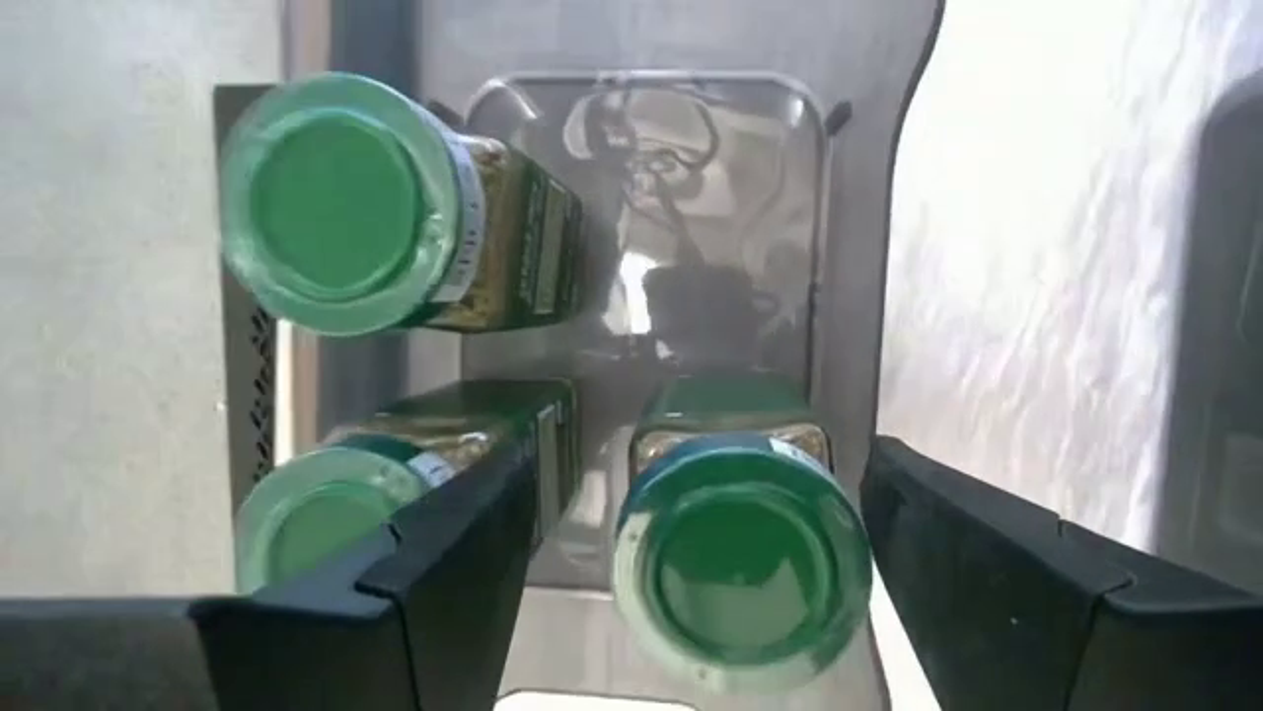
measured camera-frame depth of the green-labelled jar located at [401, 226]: 10.0 cm
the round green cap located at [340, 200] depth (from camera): 10.1 cm
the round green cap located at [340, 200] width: 3.8 cm
